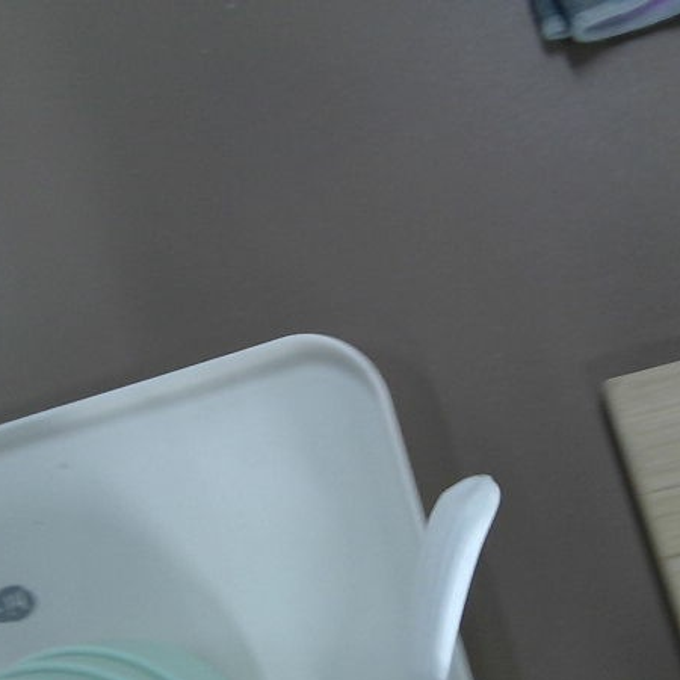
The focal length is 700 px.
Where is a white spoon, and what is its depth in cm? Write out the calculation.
Pixel: (463, 513)
Edges: (416, 589), (464, 602)
Span in the image = √((464 - 416)² + (602 - 589)²) = 50 px
Actual span ≈ 1.3 cm
Distance from the camera = focal length × actual span / span in the image = 700 × 1.3 / 50 = 18.2 cm
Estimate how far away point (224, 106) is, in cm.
30.4
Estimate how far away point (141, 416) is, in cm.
30.7
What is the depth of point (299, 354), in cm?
28.7
